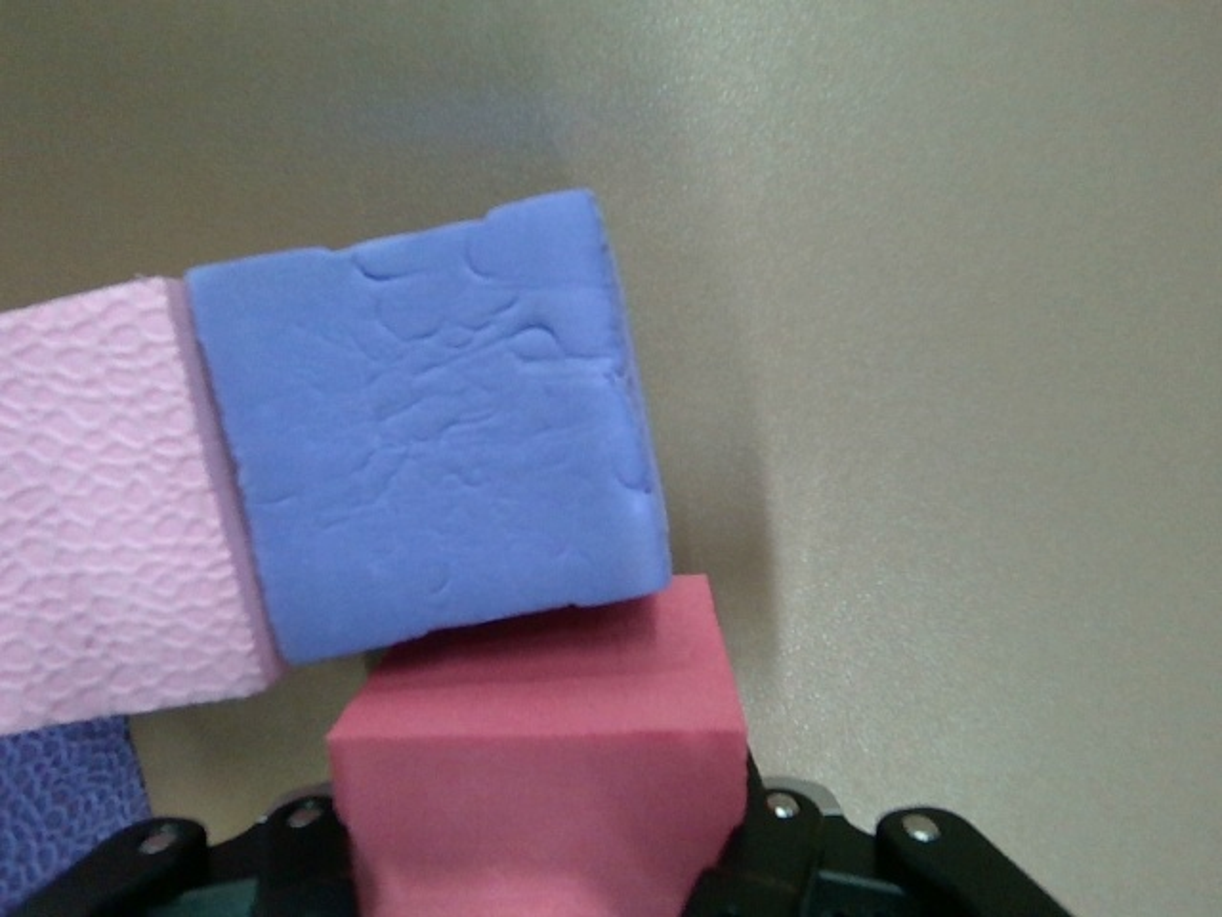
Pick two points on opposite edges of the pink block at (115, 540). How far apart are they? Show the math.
Actual size ≈ 6.0 cm
Endpoints: (77, 295), (143, 711)
Size in pixels = √((143 − 77)² + (711 − 295)²) = 421 px
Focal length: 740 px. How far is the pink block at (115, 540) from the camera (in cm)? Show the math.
Distance = focal length × actual size / size in pixels = 740 × 6.0 / 421 = 10.5 cm
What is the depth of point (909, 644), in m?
0.17
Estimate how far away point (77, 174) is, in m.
0.16
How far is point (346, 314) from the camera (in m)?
0.11
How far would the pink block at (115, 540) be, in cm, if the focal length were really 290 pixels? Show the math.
Distance = focal length × actual size / size in pixels = 290 × 6.0 / 421 = 4.1 cm
